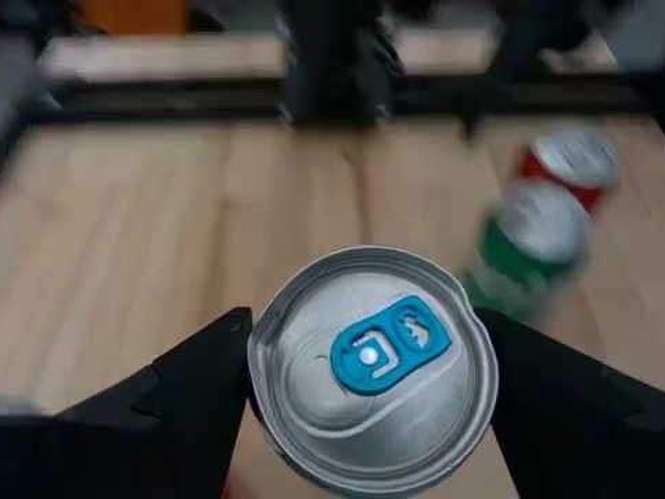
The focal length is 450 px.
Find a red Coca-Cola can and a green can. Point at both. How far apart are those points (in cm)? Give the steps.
Red Coca-Cola can: pixel (570, 158), depth ≈ 29.6 cm
Green can: pixel (535, 230), depth ≈ 26.0 cm
Offset in the image plane ≈ 6.4 cm
Depth offset = 29.6 - 26.0 = 3.6 cm
Distance = √(offset in the image plane² + depth offset²) = √(6.4² + 3.6²) = 7.3 cm
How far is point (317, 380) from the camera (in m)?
0.088
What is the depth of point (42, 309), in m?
0.383
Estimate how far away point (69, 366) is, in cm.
35.2
